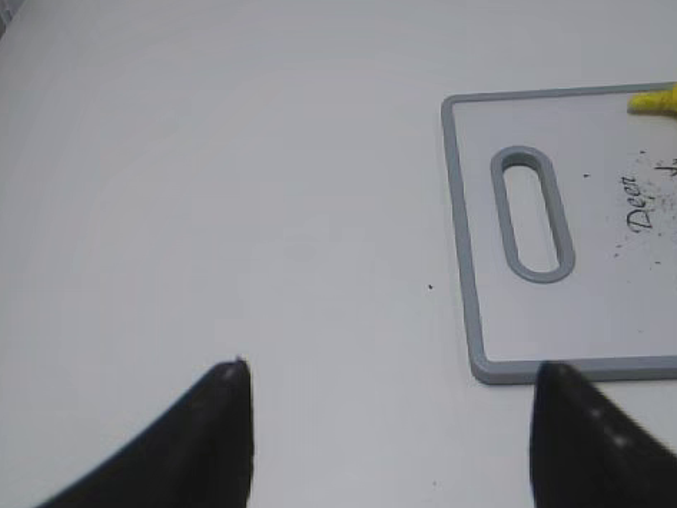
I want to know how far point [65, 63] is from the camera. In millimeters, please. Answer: 570mm
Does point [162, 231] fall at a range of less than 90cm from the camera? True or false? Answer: True
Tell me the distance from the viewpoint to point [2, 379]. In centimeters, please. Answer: 39.5cm
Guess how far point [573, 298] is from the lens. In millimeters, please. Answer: 385mm
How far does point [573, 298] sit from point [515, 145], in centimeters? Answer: 12.5cm
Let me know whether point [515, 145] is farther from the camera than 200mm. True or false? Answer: True
